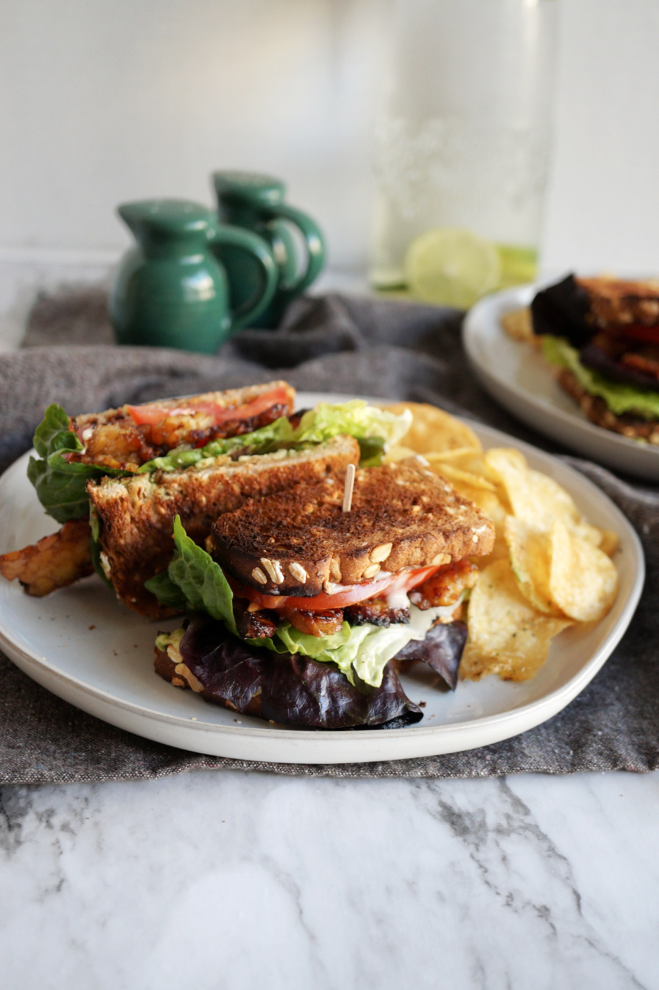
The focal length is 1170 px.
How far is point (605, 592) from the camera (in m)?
0.476
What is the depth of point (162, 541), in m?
0.447
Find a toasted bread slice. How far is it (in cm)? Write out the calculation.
Location: (353, 536)
Opposite edges: (209, 552), (482, 513)
Size in pixels = √((482 − 209)² + (552 − 513)²) = 276 px
Real size ≈ 10.3 cm
Distance = focal length × real size ÷ size in pixels = 1170 × 10.3 ÷ 276 = 43.7 cm
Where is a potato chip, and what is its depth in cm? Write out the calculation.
Location: (542, 499)
Opposite edges: (484, 455), (611, 552)
Size in pixels = √((611 − 484)² + (552 − 455)²) = 160 px
Real size ≈ 7.0 cm
Distance = focal length × real size ÷ size in pixels = 1170 × 7.0 ÷ 160 = 51.2 cm
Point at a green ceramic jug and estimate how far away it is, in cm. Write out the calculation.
Location: (184, 278)
Opposite edges: (116, 272), (275, 286)
Size in pixels = √((275 − 116)² + (286 − 272)²) = 160 px
Real size ≈ 8.6 cm
Distance = focal length × real size ÷ size in pixels = 1170 × 8.6 ÷ 160 = 62.9 cm
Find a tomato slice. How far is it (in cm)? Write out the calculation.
Location: (337, 597)
Opposite edges: (234, 593), (433, 573)
Size in pixels = √((433 − 234)² + (593 − 573)²) = 200 px
Real size ≈ 7.3 cm
Distance = focal length × real size ÷ size in pixels = 1170 × 7.3 ÷ 200 = 42.7 cm
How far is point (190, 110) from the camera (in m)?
0.820
